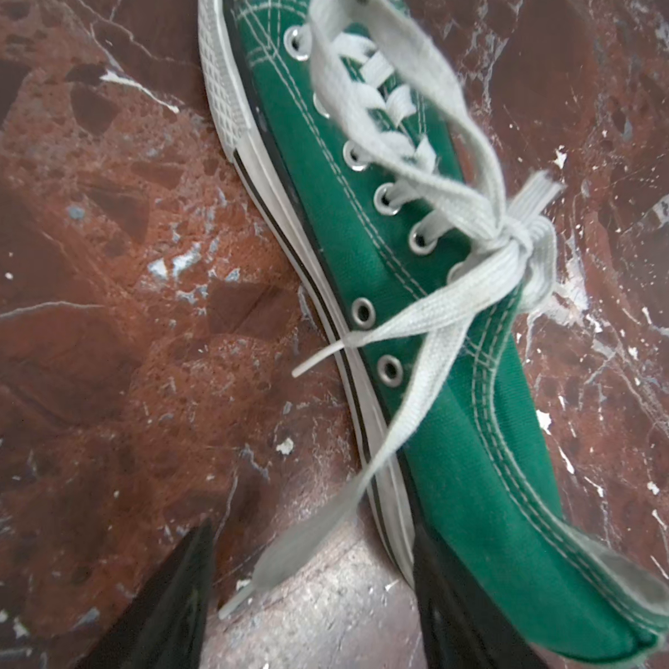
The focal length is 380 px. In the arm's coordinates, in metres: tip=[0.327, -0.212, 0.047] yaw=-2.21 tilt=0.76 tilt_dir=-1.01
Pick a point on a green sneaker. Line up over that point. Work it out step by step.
Green sneaker: pixel (421, 258)
Spot straight below the gripper: (272, 518)
Offset right in the picture ≈ 0.032 m
Offset up in the picture ≈ 0.074 m
Picture right, in the arm's axes = (cos(yaw), sin(yaw)) = (cos(-2.21), sin(-2.21)) = (-0.597, -0.803)
Picture up, in the arm's axes = (-sin(yaw), cos(yaw)) = (0.803, -0.597)
Move = offset right × picture right + offset up × picture up = 0.032 × (-0.597, -0.803) + 0.074 × (0.803, -0.597) = (0.040, -0.070) m
Goal = tip + move = (0.327, -0.212) + (0.040, -0.070) = (0.367, -0.282) m
Length of the move = √(0.040² + (-0.070)²) = 0.081 m
Lined up already (within 0.02 m)? 0.081 ≥ 0.02, so no
